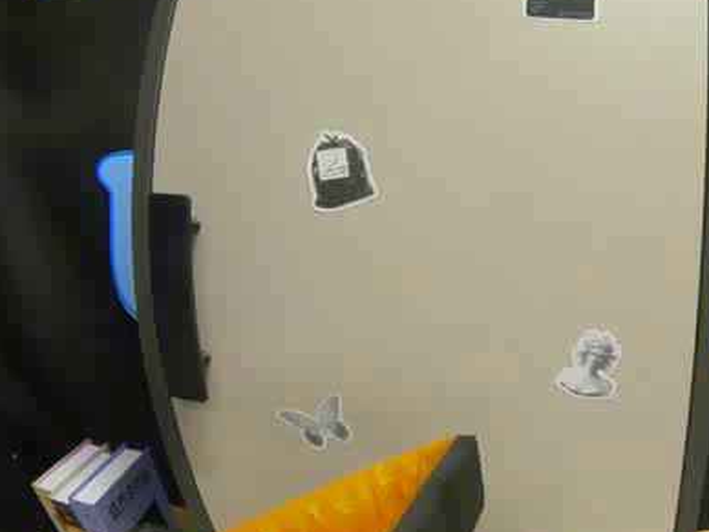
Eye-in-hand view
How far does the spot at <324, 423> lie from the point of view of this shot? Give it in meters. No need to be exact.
I'd say 0.33 m.
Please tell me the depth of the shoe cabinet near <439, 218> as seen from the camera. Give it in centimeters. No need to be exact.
29 cm.
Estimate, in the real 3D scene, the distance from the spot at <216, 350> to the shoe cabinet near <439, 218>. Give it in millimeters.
That's roughly 154 mm.
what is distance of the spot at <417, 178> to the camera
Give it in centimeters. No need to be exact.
29 cm from the camera.
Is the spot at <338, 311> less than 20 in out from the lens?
yep
